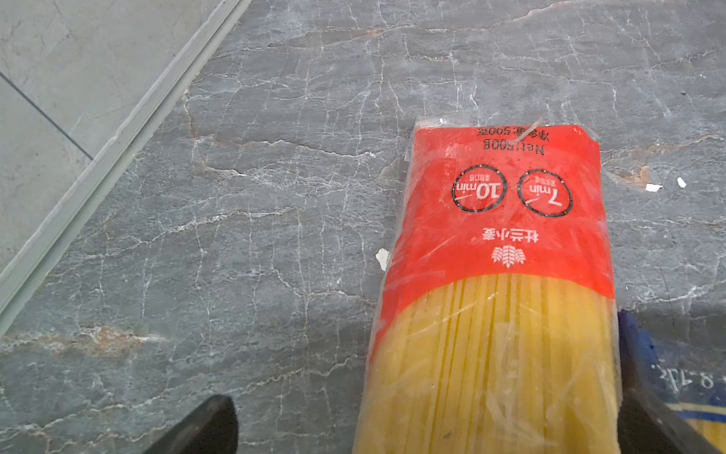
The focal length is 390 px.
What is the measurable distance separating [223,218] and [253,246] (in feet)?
0.077

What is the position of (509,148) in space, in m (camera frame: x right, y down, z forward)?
(0.059, -0.029, 0.147)

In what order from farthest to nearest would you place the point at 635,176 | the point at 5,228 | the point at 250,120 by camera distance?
the point at 5,228
the point at 250,120
the point at 635,176

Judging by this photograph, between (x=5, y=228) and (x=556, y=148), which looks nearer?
(x=556, y=148)

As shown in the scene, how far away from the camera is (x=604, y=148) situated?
0.180m

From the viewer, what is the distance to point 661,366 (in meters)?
0.108

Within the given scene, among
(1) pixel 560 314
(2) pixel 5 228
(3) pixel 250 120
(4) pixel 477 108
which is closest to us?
(1) pixel 560 314

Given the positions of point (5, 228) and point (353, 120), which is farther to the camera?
point (5, 228)

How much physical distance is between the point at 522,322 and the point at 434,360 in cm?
2.9

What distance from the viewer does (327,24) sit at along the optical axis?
0.270 m

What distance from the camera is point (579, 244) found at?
124mm

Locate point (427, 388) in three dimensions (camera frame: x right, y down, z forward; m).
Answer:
(0.020, 0.044, 0.117)

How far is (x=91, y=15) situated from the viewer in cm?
29.2

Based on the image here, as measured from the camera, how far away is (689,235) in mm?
150

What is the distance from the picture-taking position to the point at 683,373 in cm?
10.4

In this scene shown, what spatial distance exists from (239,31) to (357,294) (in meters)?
0.207

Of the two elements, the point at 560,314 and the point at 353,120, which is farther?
the point at 353,120

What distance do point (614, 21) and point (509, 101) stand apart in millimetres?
101

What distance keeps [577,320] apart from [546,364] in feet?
0.056

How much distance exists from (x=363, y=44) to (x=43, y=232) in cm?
23.4

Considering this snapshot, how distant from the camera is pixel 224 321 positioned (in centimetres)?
17.7

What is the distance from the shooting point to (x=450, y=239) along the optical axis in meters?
0.137

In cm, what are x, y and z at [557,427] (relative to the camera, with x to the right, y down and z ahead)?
(5.3, 5.1, 10.2)
